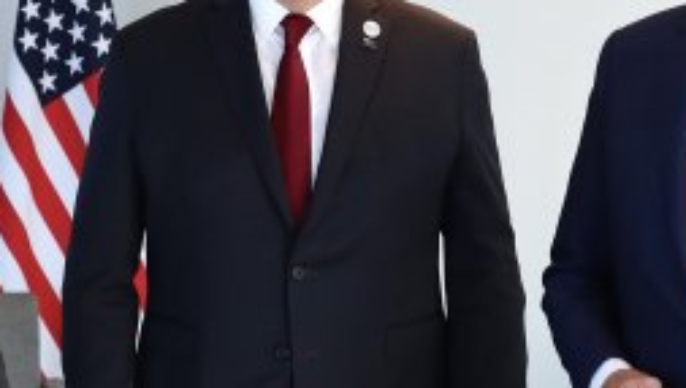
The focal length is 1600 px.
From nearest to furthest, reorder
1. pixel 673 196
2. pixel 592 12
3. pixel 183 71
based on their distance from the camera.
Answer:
pixel 673 196 < pixel 183 71 < pixel 592 12

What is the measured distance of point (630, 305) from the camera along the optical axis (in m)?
2.12

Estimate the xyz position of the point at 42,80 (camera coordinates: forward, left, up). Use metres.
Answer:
(4.80, 0.91, 0.34)

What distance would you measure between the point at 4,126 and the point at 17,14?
0.35 metres

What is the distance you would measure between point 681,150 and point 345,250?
0.52 metres

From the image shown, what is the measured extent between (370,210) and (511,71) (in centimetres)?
201

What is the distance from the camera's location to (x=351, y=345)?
2344mm

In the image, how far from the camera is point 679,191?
2037mm

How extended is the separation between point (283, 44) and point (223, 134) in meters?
0.17

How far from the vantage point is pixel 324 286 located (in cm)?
232

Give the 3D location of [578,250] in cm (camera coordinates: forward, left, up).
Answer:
(226, -33, -8)

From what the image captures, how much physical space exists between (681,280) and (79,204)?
37.1 inches

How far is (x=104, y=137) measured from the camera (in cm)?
244

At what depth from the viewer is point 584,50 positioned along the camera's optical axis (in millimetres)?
4140

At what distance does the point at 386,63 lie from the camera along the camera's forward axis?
241 centimetres

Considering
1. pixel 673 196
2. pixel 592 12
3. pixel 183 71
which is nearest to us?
pixel 673 196

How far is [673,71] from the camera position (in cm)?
212

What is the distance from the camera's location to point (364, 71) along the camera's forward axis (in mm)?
2385

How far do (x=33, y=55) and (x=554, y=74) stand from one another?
1599mm

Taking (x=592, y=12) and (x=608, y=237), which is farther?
(x=592, y=12)

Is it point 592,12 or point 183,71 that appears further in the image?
point 592,12

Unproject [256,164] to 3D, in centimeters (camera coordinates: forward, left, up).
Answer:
(233, 13, 4)
